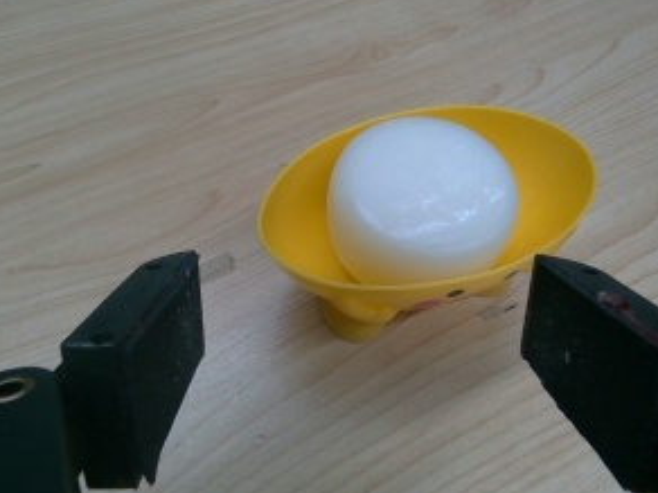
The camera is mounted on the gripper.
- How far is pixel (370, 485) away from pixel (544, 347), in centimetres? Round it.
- 11 cm
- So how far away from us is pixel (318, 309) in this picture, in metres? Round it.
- 0.21 m
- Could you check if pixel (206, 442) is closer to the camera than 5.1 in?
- Nope
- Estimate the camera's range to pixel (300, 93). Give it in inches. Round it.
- 11 in
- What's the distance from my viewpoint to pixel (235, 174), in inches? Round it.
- 10 in
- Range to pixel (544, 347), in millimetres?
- 94 mm
